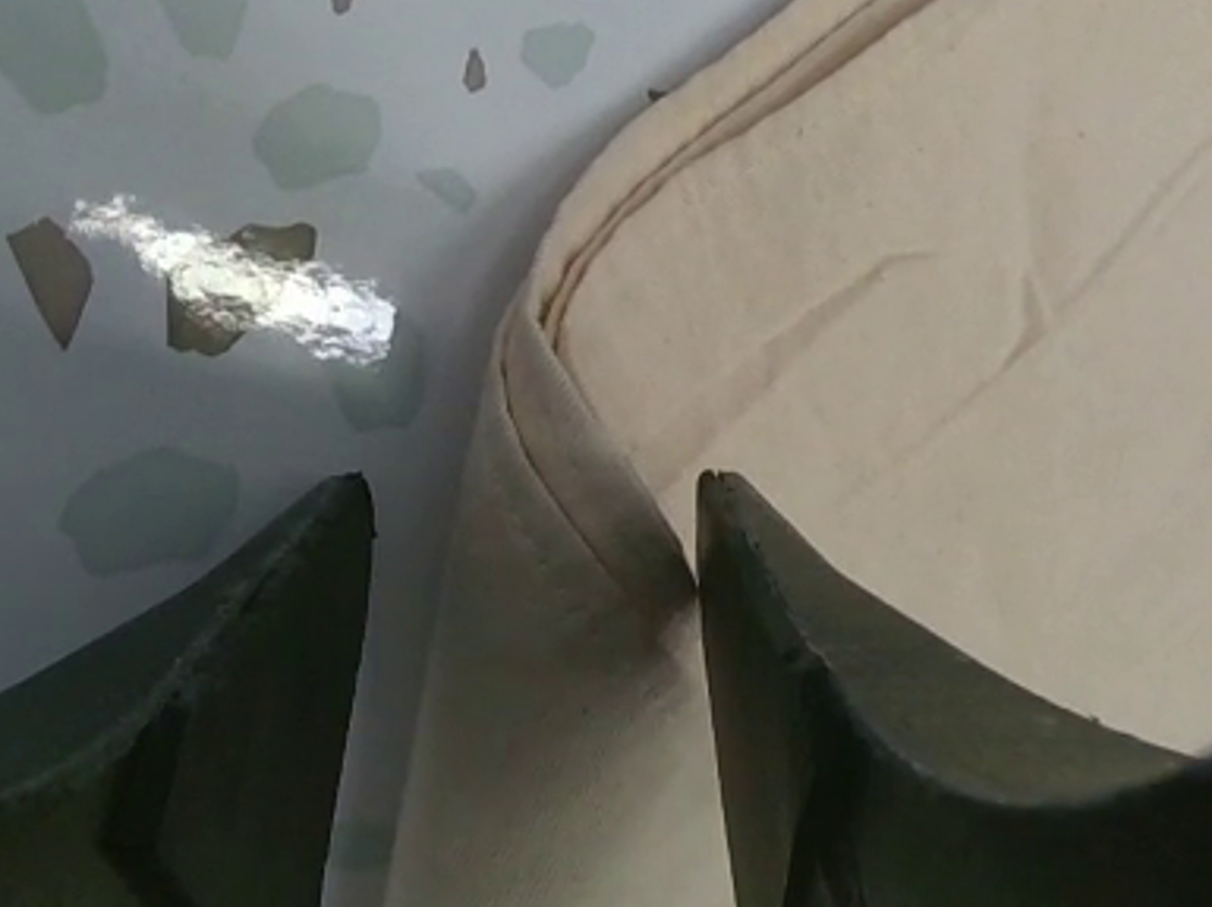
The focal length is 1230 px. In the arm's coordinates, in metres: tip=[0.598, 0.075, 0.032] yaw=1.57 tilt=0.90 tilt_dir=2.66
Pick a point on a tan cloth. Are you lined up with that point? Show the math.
Tan cloth: pixel (1109, 262)
Where the gripper would land if lowered vertically: (512, 482)
Offset right in the picture ≈ 0.123 m
Offset up in the picture ≈ 0.024 m
Picture right, in the arm's axes = (cos(yaw), sin(yaw)) = (cos(1.57), sin(1.57)) = (0.001, 1.000)
Picture up, in the arm's axes = (-sin(yaw), cos(yaw)) = (-1.000, 0.001)
Move = offset right × picture right + offset up × picture up = 0.123 × (0.001, 1.000) + 0.024 × (-1.000, 0.001) = (-0.024, 0.123) m
New position = tip + move = (0.598, 0.075) + (-0.024, 0.123) = (0.574, 0.198) m
Length of the move = √((-0.024)² + 0.123²) = 0.125 m
Lined up (within 0.02 m)? 0.125 ≥ 0.02, so no
